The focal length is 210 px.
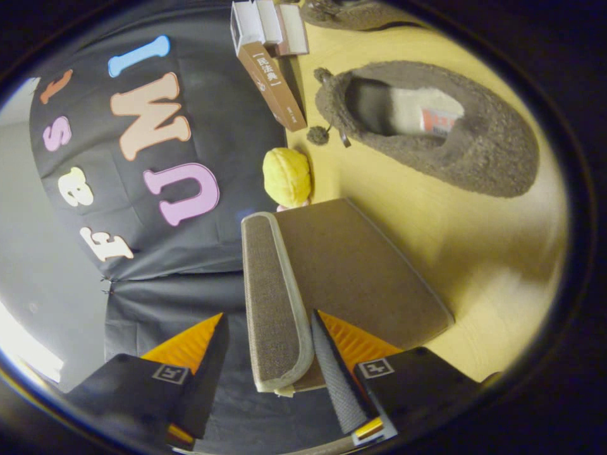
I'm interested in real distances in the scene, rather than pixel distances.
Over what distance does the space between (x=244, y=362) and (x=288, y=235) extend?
2.629 ft

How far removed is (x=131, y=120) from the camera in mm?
508

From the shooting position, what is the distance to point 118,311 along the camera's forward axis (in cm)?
80.8

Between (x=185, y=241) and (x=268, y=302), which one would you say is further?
(x=185, y=241)

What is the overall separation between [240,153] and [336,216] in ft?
2.071

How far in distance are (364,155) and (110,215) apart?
46.68 inches

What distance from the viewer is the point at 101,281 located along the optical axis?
0.965m

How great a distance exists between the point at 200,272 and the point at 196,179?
581mm

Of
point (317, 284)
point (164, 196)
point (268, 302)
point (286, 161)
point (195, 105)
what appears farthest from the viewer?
point (164, 196)

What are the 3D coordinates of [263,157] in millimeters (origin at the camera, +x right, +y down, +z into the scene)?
(-151, -322, 776)

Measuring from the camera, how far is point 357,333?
105 mm

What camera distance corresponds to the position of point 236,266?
1029mm

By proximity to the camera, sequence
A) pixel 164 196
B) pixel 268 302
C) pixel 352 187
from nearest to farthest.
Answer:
pixel 268 302 < pixel 352 187 < pixel 164 196

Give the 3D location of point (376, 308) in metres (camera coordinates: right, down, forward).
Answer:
(0.066, 0.079, 0.160)

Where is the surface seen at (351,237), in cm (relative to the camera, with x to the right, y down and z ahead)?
(5.8, 1.3, 24.5)

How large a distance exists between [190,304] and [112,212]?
2.305 feet

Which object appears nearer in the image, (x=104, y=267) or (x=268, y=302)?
(x=268, y=302)

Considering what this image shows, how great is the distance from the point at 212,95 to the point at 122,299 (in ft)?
4.627

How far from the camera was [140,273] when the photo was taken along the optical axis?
3.307 ft

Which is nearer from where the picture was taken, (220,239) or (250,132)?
(250,132)

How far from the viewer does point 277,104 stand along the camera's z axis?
0.370m

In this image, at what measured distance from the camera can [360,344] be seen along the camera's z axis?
3.61 inches

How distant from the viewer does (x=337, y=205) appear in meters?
0.313
